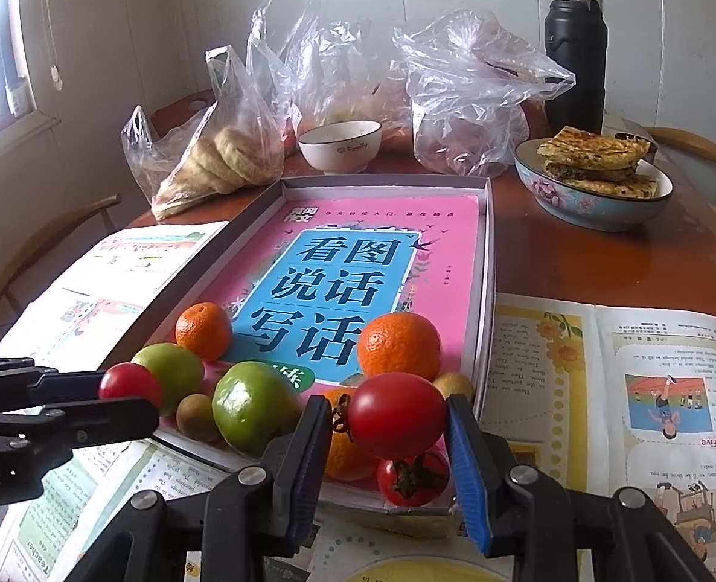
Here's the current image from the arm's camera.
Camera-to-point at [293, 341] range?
Somewhere near 9.2 inches.
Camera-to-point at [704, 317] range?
Somewhere near 7.4 inches.
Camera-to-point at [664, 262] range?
Somewhere near 10.1 inches.
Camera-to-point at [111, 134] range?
Somewhere near 37.6 inches.
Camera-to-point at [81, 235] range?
Somewhere near 34.2 inches.
